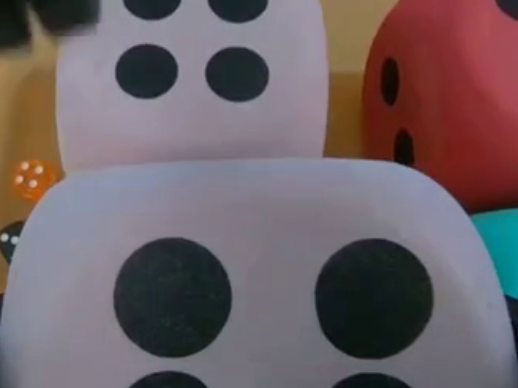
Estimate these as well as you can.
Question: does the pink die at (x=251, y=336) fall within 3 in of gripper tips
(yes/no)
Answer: yes

